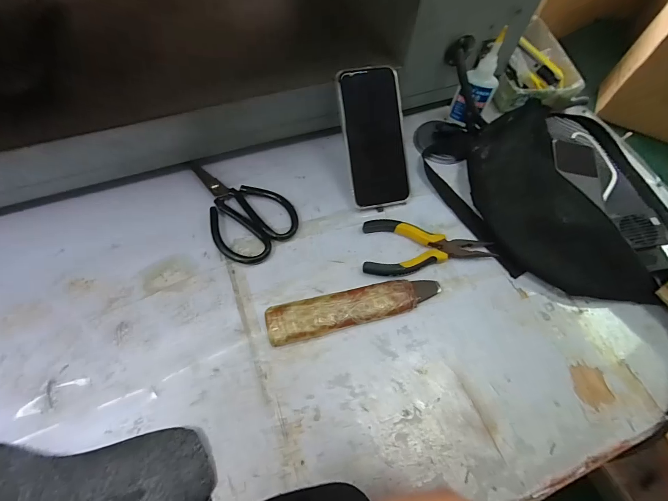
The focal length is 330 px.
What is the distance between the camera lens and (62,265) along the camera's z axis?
0.368 metres

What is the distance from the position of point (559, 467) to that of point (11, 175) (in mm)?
596

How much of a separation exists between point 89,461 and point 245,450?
0.423 feet

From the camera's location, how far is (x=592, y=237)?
370 mm

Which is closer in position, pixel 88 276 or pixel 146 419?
pixel 146 419

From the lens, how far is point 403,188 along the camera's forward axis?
0.421 m

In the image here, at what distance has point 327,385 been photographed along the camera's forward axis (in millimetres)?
327

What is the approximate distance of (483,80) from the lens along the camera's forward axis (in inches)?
17.35

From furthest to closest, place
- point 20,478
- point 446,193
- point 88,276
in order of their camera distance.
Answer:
point 446,193
point 88,276
point 20,478

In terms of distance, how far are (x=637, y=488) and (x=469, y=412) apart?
0.977 metres

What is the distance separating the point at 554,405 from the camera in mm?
327

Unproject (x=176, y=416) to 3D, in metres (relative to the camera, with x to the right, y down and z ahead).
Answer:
(-0.146, 0.154, 0.306)

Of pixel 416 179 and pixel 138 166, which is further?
pixel 416 179

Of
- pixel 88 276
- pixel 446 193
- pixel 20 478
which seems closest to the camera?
pixel 20 478

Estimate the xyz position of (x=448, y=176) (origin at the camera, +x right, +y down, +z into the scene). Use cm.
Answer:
(15.9, -10.3, 45.8)

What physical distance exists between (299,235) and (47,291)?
0.906 feet

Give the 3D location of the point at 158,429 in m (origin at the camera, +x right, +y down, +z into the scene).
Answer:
(-0.159, 0.162, 0.299)

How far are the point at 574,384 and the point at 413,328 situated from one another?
0.169 metres

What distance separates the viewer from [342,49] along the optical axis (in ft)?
1.531

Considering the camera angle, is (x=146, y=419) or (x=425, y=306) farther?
(x=425, y=306)

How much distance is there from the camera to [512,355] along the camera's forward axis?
0.347 m

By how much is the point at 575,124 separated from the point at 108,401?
661 millimetres

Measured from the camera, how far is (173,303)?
356mm
